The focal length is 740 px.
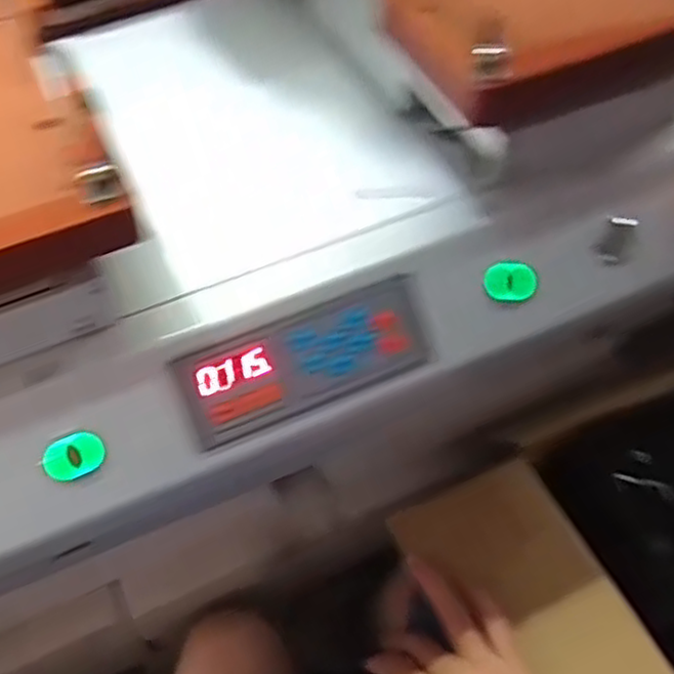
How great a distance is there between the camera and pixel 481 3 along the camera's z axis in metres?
0.390

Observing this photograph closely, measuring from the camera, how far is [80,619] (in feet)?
1.839

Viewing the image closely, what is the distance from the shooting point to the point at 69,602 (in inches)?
21.84

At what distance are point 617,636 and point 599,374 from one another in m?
0.189

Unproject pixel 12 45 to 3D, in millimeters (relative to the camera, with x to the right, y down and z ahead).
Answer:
(-148, -132, 324)

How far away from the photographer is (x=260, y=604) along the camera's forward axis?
2.081 ft

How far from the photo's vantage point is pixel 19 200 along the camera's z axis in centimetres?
27.0

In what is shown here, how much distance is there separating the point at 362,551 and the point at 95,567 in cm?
22.8

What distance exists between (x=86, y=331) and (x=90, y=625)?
36.4 cm

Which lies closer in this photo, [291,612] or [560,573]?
[560,573]

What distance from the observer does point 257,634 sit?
1.925ft

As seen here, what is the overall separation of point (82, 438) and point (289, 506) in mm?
355

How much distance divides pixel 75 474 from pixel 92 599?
32.3 centimetres

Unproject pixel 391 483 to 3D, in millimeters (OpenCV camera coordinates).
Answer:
(44, 124, 627)

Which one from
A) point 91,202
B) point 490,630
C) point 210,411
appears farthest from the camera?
point 490,630

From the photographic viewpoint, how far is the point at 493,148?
13.87 inches

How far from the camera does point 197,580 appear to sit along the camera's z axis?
0.601m

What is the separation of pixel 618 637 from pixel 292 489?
26.1cm

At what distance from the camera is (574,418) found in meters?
0.597

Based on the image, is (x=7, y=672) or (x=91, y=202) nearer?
(x=91, y=202)

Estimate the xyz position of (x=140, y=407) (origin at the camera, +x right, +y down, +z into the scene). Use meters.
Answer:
(-0.085, 0.031, 0.309)

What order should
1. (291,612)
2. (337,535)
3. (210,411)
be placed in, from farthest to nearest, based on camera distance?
1. (291,612)
2. (337,535)
3. (210,411)

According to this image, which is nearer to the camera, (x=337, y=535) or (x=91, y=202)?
(x=91, y=202)
